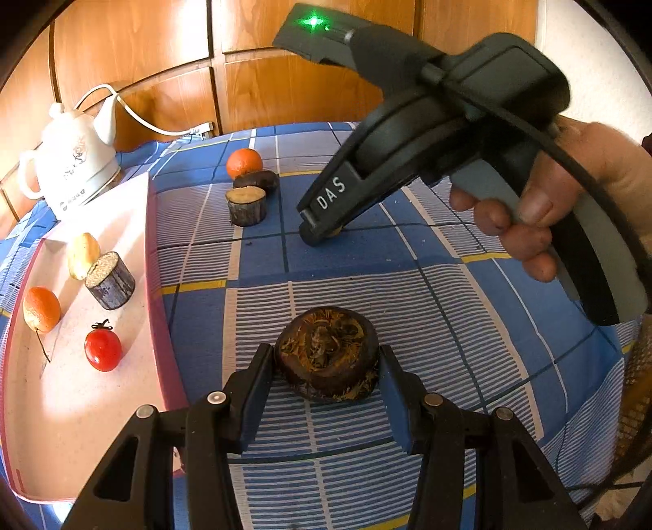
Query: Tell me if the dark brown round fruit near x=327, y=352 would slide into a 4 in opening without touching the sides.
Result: Yes
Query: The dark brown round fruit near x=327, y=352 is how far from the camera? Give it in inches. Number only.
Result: 4.0
